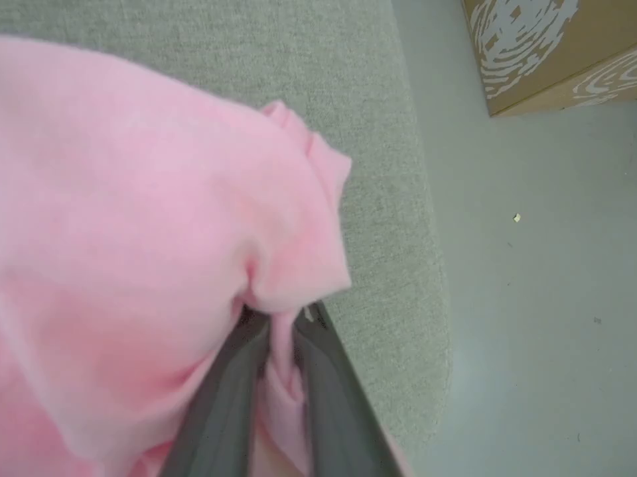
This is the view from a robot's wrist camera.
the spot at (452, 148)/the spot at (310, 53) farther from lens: the spot at (452, 148)
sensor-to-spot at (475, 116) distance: 22.6 inches
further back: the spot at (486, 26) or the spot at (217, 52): the spot at (486, 26)
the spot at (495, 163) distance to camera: 22.0 inches
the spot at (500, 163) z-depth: 22.0 inches
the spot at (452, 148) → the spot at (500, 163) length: 3.3 inches
